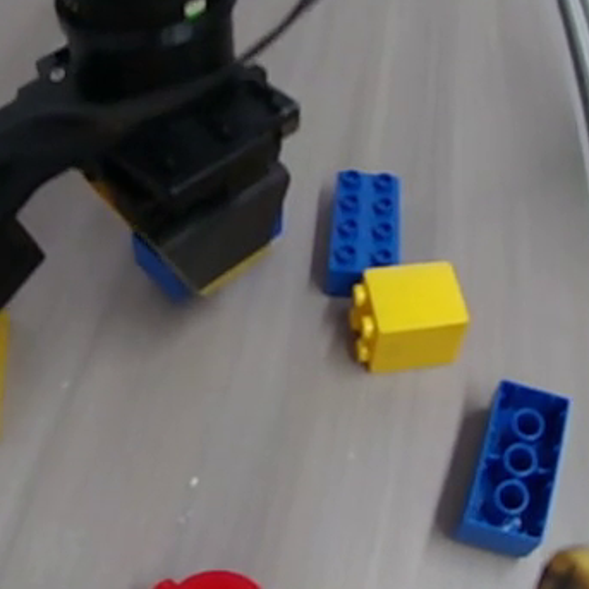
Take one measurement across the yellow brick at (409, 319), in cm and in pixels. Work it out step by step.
Physical size ~ 4.4 cm
Edges: (403, 265), (415, 369)
Size in the image = sqrt((415 - 403)**2 + (369 - 265)**2) = 105 px
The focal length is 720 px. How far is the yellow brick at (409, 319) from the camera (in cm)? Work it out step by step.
Distance = focal length * physical size / size in the image = 720 * 4.4 / 105 = 30.2 cm
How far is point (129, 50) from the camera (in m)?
0.21
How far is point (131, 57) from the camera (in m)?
0.21
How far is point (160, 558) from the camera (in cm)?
24.9
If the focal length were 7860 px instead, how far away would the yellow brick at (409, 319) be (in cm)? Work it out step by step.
Distance = focal length * physical size / size in the image = 7860 * 4.4 / 105 = 329.4 cm
